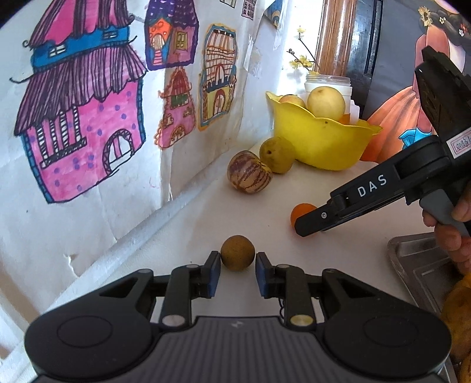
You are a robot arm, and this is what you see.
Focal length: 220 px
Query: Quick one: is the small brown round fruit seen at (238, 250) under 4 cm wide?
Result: Yes.
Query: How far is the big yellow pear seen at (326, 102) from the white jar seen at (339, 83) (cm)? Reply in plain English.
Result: About 8 cm, straight-line.
